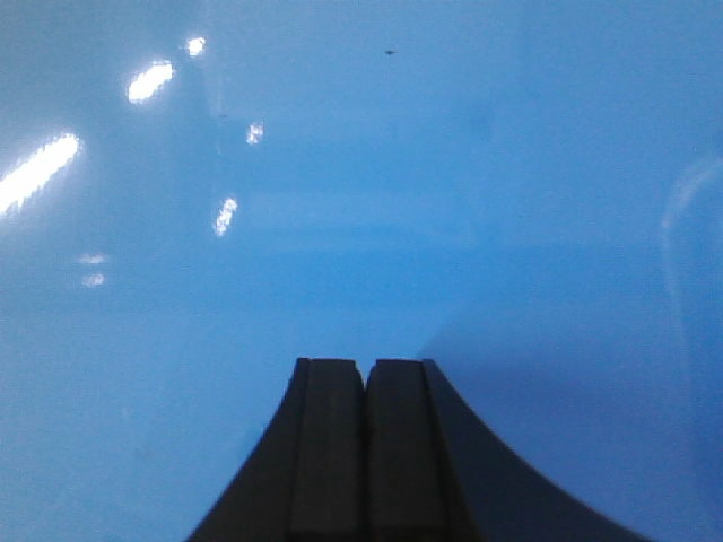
Find the depth of point (390,87).
~181 millimetres
Where along the depth axis is point (93,248), counting from the camera?
~167 millimetres
Figure out whether point (584,438) or point (540,127) is nearer the camera.
Point (584,438)
Range to point (409,414)?
~89 millimetres
Give me the depth of point (287,191).
~171 millimetres
how far away is point (409,414) from point (390,87)
~121 millimetres
depth of point (443,172)
~171 millimetres
Find the real distance, not the image one, between point (540,127) and point (287,191).
~81 millimetres
